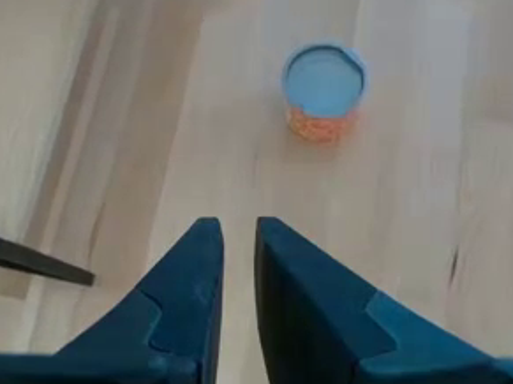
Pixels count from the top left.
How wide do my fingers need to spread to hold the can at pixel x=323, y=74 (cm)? 6.0 centimeters.
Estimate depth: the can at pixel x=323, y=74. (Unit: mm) 451 millimeters.
